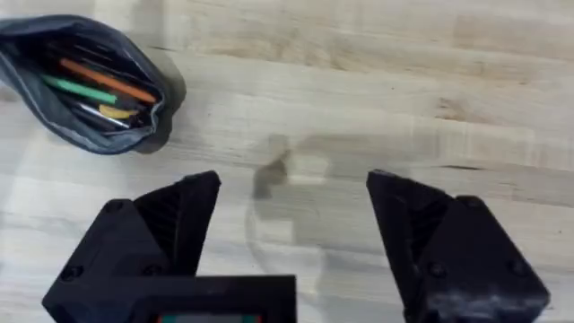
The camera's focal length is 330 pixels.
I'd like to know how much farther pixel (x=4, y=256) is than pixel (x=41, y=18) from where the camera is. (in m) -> 0.092 meters
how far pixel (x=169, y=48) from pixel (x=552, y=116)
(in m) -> 0.491 meters
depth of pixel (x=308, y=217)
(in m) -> 0.413 meters
